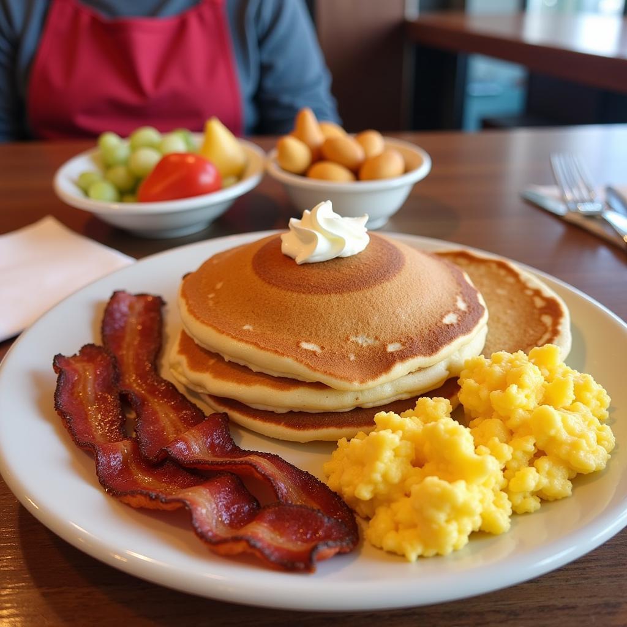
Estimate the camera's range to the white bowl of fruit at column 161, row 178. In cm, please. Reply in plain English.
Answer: Roughly 56.4 cm.
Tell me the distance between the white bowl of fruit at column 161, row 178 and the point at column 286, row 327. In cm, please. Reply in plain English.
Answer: Looks like 19.9 cm.
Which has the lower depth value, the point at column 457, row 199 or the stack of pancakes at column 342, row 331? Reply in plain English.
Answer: The stack of pancakes at column 342, row 331 is the nearer one.
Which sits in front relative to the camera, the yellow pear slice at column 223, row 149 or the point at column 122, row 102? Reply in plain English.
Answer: The yellow pear slice at column 223, row 149.
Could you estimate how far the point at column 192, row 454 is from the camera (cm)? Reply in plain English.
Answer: Somewhere near 37.6 cm.
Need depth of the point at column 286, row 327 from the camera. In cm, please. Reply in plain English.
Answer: 40.8 cm.
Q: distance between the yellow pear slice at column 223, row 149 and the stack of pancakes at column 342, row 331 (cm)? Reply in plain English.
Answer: The distance is about 23.9 cm.
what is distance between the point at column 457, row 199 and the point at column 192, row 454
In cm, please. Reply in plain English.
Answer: Around 33.2 cm.
